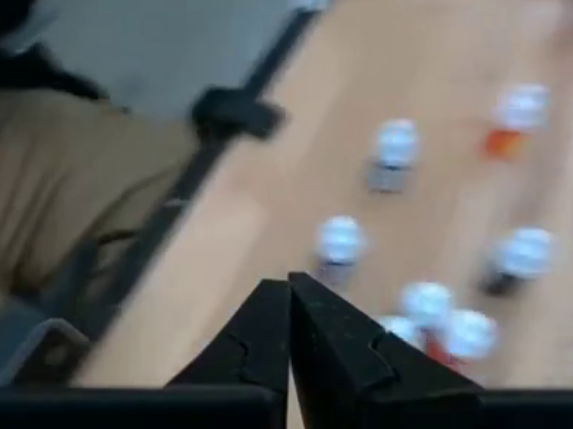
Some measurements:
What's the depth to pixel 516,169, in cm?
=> 29
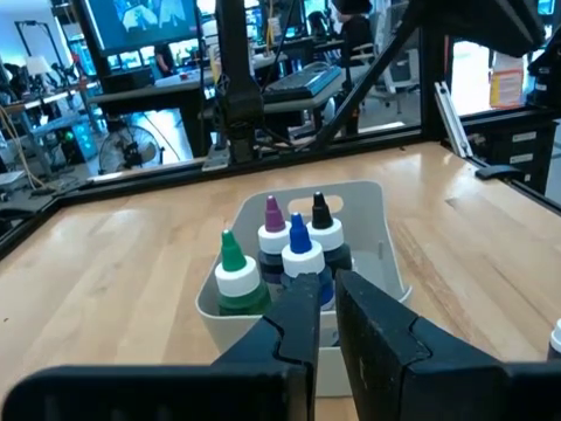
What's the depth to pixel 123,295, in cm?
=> 42
